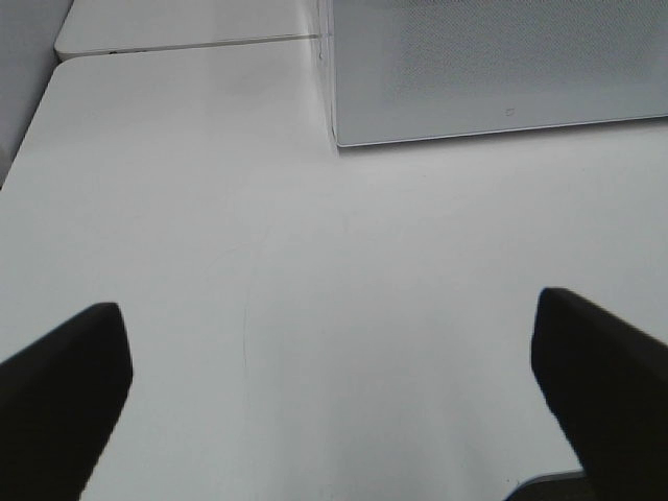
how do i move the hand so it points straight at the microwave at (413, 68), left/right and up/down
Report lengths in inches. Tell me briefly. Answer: About 3.1 inches to the right and 1.6 inches up.
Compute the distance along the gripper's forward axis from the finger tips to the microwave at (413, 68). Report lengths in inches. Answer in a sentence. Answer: The microwave at (413, 68) is 15.1 inches ahead.
